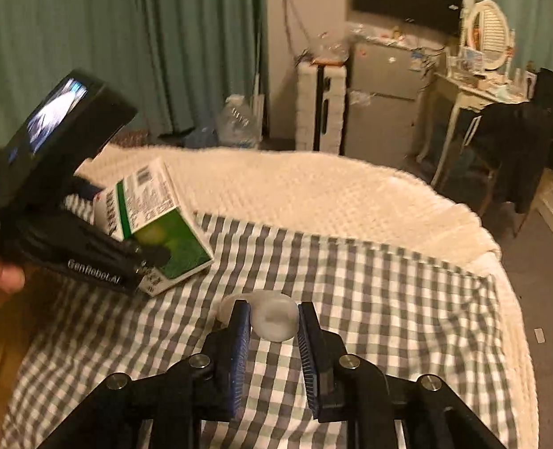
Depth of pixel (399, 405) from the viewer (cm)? 5.9 cm
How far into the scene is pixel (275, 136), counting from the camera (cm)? 202.9 cm
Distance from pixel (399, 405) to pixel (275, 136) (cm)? 210.0 cm
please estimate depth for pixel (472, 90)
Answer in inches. 43.7 in
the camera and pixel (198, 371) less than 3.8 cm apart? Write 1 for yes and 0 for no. 0
